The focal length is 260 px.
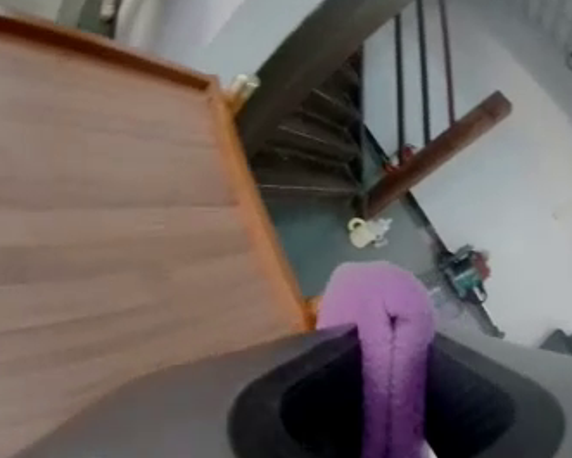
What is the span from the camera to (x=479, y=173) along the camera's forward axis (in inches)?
85.83

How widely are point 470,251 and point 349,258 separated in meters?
1.519

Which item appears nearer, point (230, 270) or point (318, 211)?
point (230, 270)

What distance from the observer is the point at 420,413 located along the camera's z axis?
8.0 centimetres

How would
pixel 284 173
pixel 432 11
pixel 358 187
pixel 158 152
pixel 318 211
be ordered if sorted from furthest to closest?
pixel 432 11 → pixel 358 187 → pixel 318 211 → pixel 284 173 → pixel 158 152

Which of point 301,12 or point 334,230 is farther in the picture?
point 334,230

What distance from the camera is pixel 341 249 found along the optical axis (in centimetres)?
148.9

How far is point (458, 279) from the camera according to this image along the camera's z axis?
215.2 cm

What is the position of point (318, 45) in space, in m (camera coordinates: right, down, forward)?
(0.039, -0.333, 0.413)

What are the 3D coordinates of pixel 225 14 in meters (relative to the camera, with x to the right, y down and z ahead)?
(-0.117, -0.315, 0.339)

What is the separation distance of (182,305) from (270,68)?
43.3cm

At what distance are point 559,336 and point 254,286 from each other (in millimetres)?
3233

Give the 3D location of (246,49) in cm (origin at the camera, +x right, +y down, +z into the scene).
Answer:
(-8.5, -29.1, 39.2)

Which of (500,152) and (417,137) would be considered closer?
(500,152)

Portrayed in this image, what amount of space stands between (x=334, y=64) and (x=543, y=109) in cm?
281.4

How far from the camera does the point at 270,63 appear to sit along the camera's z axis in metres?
0.427

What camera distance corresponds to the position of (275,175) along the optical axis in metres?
1.215

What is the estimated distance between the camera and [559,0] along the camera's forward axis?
2.926 ft

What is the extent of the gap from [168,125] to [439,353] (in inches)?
9.77

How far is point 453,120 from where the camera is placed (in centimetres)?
133.5

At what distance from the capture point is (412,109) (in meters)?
2.525

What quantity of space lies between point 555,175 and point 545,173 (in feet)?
0.373

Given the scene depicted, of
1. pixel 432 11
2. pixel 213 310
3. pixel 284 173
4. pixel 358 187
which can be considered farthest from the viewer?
pixel 432 11
